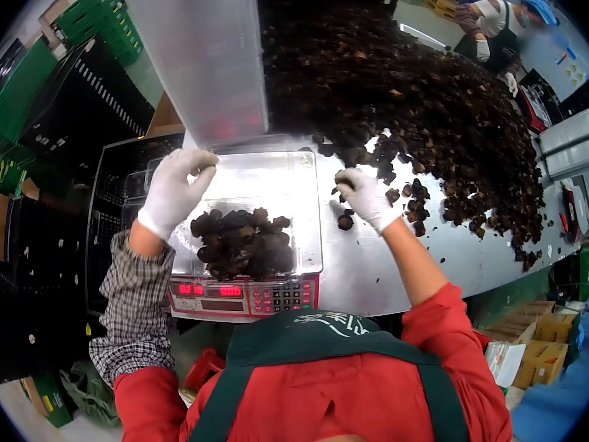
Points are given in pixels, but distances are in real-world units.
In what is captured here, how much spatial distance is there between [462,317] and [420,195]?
1.087ft

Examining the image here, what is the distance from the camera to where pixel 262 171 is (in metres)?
0.398

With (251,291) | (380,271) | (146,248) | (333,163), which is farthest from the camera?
(333,163)

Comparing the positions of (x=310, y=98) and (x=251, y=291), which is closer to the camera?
(x=251, y=291)

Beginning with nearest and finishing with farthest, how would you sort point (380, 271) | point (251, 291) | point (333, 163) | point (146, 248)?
point (146, 248)
point (251, 291)
point (380, 271)
point (333, 163)

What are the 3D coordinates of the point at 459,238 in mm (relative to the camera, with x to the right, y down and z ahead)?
(450, 46, 493)

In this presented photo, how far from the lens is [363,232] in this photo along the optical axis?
1.603 feet

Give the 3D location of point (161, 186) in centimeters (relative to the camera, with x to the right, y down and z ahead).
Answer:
(-14.9, -3.8, 21.8)

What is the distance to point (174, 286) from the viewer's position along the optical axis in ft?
1.254

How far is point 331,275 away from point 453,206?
1.239 feet

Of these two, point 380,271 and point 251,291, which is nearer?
point 251,291

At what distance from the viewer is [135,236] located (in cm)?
21.6

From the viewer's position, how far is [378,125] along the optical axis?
54.2 centimetres

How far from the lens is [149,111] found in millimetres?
1218

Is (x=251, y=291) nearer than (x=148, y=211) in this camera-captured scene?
No

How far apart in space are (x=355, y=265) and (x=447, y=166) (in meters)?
0.382

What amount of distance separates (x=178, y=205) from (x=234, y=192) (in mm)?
160

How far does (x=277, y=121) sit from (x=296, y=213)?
0.895 feet

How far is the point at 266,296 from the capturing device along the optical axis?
39.1 centimetres

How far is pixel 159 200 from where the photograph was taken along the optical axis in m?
0.218

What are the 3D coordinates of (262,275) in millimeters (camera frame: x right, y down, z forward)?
(-47, 80, 324)

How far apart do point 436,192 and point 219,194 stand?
1.737 feet

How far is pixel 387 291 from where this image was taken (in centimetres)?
46.0
